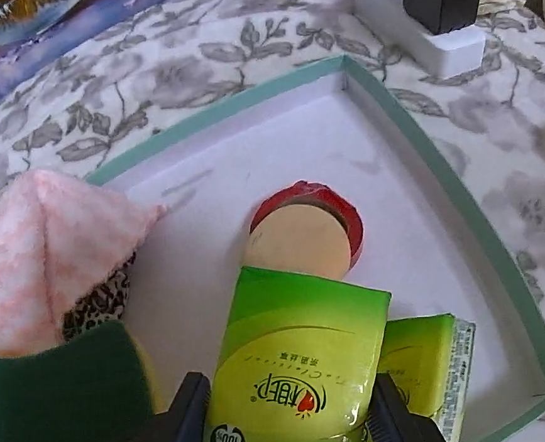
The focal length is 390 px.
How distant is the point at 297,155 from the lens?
0.236 metres

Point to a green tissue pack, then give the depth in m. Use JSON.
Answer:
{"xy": [302, 378], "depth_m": 0.098}

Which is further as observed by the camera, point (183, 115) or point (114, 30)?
point (114, 30)

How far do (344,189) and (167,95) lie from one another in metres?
0.172

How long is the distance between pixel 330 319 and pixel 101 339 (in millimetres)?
92

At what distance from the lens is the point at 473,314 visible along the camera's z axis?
0.169 meters

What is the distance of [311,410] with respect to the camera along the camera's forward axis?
0.095 meters

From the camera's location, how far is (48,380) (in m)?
0.126

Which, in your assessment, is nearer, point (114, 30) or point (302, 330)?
point (302, 330)

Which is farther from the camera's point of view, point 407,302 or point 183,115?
point 183,115

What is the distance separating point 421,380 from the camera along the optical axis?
0.126m

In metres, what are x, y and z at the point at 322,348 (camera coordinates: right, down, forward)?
(0.014, 0.035, 0.101)

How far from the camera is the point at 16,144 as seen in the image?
0.315m

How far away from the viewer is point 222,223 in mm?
225

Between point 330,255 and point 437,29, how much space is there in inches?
7.13

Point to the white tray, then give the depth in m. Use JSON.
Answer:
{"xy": [478, 240], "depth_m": 0.172}

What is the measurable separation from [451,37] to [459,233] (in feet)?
0.478

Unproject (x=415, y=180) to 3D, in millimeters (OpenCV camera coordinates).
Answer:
(81, -25, 209)

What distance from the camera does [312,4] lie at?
0.315 meters
